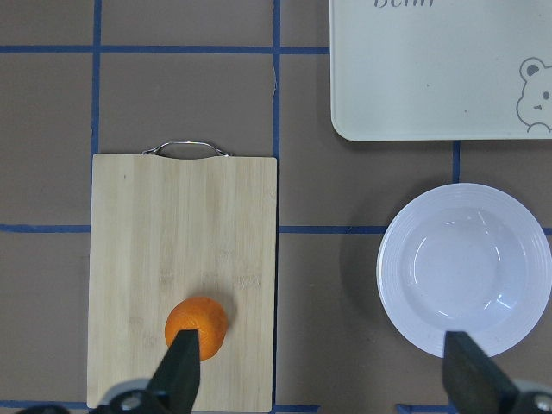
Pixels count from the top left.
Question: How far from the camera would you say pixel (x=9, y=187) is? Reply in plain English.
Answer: 53 cm.

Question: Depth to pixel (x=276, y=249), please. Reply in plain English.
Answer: I'd estimate 53 cm.

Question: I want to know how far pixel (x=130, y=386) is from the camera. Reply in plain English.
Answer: It's roughly 52 cm from the lens.

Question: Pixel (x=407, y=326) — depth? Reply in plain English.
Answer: Roughly 51 cm.

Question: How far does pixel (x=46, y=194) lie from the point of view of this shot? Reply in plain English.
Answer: About 53 cm.

